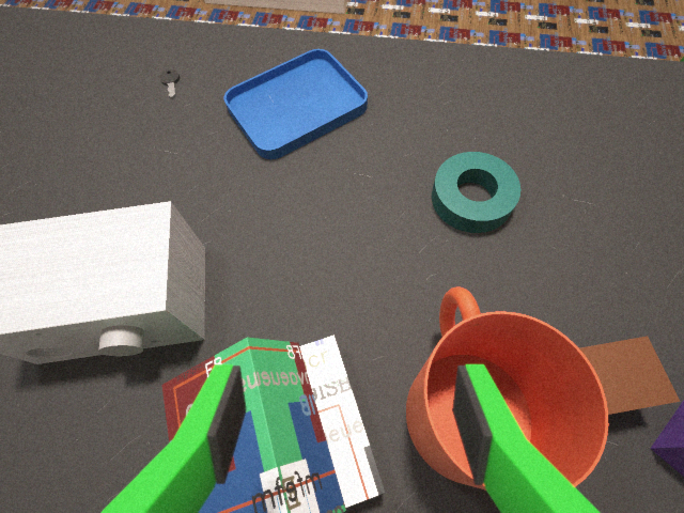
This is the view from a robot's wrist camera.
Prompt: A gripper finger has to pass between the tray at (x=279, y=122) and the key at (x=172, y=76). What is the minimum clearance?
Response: 5.6 centimeters

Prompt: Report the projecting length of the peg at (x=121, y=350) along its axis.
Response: 1.3 centimeters

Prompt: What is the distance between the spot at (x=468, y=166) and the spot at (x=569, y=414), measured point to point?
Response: 19.9 centimeters

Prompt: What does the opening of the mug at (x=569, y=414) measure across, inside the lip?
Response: 7.9 centimeters

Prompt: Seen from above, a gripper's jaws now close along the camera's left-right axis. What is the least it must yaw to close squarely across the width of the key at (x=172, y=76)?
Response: 19°

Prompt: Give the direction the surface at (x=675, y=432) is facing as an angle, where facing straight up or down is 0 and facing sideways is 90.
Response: 90°

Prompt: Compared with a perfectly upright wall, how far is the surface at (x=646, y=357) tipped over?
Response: 90°

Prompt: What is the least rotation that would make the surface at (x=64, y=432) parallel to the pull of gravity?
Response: 90°

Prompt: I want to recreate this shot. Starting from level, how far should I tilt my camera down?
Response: 64°

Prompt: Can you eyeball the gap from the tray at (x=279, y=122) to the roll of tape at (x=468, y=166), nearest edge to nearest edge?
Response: 9.9 centimeters

